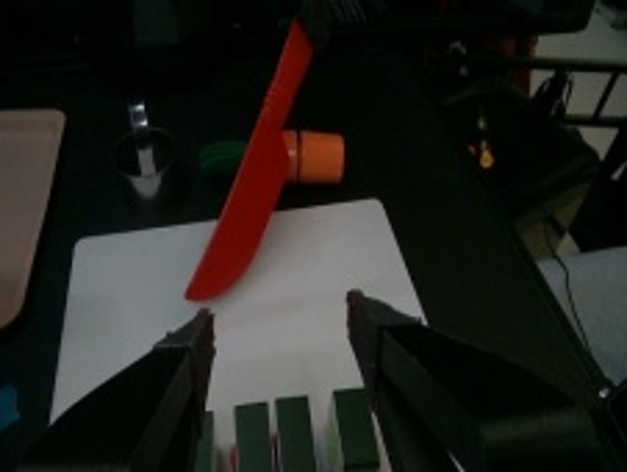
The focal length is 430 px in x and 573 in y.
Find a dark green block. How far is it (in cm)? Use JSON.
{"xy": [298, 467], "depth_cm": 23.1}
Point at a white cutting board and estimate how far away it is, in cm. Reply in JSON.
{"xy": [281, 329], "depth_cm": 32.0}
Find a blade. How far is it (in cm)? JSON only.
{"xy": [262, 176], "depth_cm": 32.9}
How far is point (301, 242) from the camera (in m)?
0.365
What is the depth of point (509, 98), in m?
0.836
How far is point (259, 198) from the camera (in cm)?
33.2
